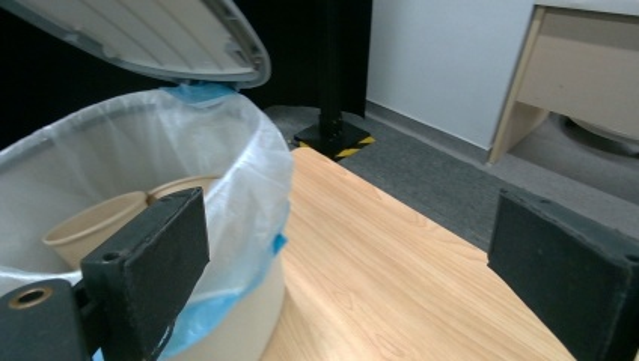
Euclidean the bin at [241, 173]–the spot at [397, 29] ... 156.3 centimetres.
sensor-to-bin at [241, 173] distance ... 21.6 centimetres.
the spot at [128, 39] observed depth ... 26.4 centimetres.
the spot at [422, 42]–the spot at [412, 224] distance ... 125.2 centimetres.
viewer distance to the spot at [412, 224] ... 48.6 centimetres.
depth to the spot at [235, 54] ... 22.4 centimetres.
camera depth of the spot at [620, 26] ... 99.1 centimetres.
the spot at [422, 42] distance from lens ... 147.7 centimetres.
